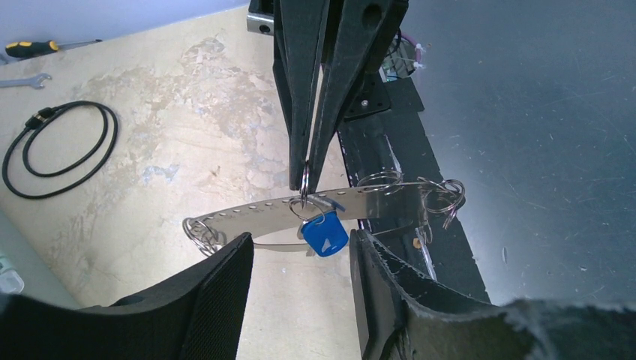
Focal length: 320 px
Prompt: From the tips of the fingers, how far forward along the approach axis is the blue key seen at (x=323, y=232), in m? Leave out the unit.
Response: 0.006

